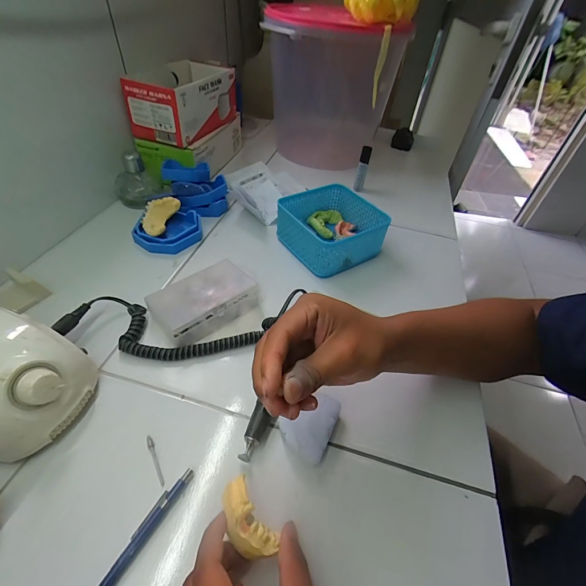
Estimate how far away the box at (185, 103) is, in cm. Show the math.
Edges: (124, 103), (236, 103)
Actual size ≈ 20.7 cm
Size in pixels = 236 − 124 = 112 px
Focal length ≈ 320 px
Distance from the camera = focal length × actual size ÷ size in pixels = 320 × 20.7 ÷ 112 = 59.1 cm
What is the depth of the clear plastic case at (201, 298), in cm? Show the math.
Edges: (158, 325), (253, 279)
Actual size ≈ 12.8 cm
Size in pixels = √((253 − 158)² + (325 − 279)²) = 106 px
Distance from the camera = focal length × actual size ÷ size in pixels = 320 × 12.8 ÷ 106 = 38.6 cm
